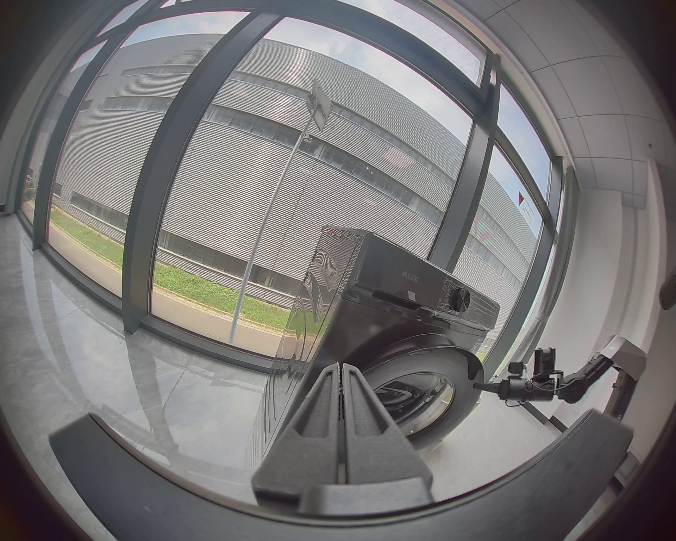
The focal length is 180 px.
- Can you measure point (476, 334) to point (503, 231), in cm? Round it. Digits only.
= 121
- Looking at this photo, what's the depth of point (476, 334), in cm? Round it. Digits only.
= 48
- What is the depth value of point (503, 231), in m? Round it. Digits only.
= 1.13
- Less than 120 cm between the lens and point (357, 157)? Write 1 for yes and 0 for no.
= 1
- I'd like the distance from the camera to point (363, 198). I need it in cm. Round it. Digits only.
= 87
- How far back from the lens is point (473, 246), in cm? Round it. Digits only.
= 105
